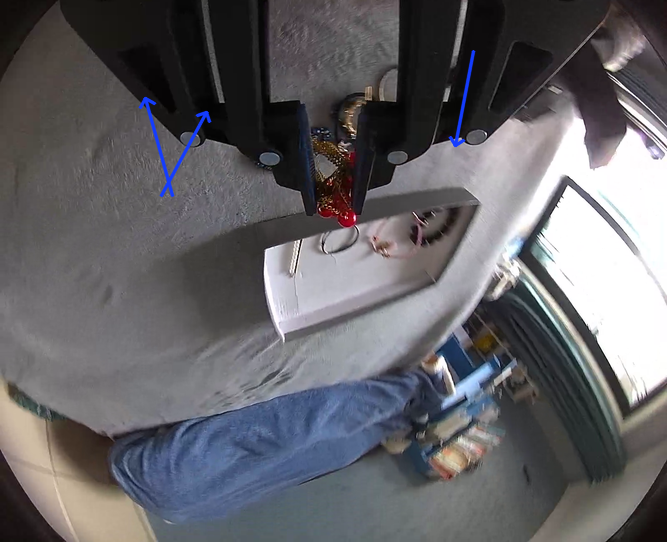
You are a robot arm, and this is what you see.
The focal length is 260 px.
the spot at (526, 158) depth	33 centimetres
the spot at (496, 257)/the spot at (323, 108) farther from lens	the spot at (496, 257)
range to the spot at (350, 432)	86 centimetres
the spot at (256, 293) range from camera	31 centimetres
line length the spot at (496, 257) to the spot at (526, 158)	30 centimetres
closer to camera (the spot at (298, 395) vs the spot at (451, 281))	the spot at (451, 281)
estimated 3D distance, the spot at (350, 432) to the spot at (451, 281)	72 centimetres
